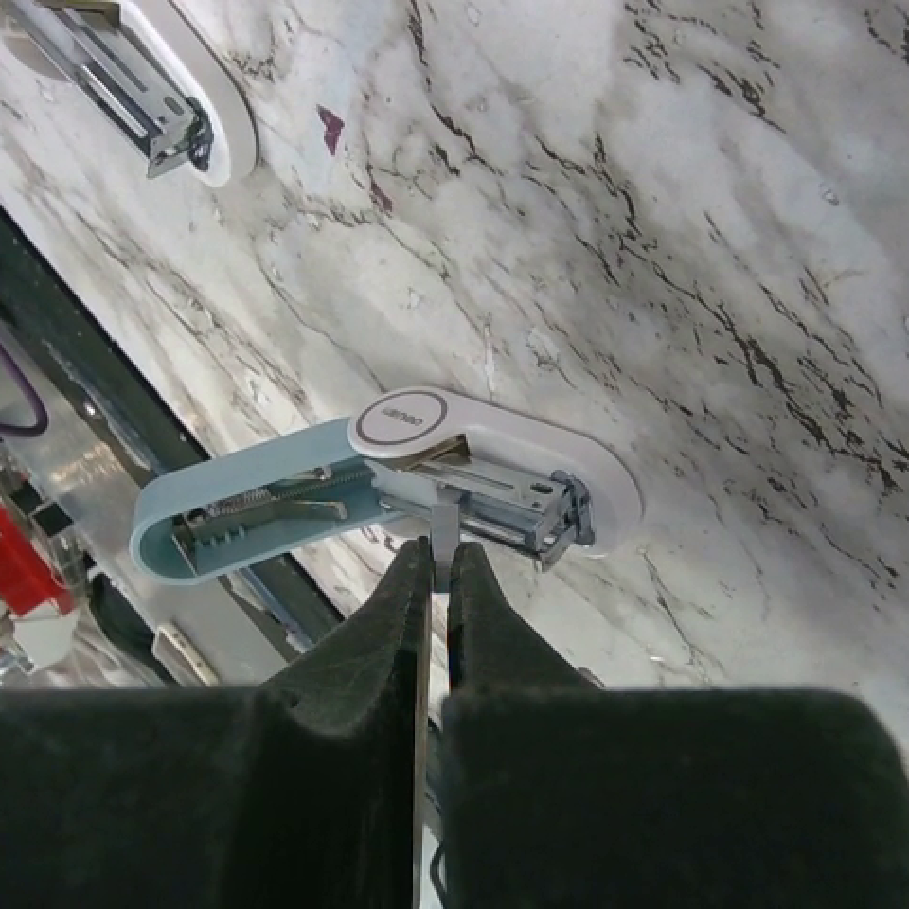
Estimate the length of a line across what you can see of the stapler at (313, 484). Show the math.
True span ≈ 10.0 cm
Edges: (140, 492), (628, 472)
Apparent span = √((628 − 140)² + (492 − 472)²) = 488 px
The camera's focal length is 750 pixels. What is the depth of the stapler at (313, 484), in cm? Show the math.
Distance from the camera = focal length × true span / apparent span = 750 × 10.0 / 488 = 15.4 cm
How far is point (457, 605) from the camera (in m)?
0.11
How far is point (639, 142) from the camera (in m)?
0.11
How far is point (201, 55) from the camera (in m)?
0.16
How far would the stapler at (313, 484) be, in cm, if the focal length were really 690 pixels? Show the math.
Distance from the camera = focal length × true span / apparent span = 690 × 10.0 / 488 = 14.1 cm
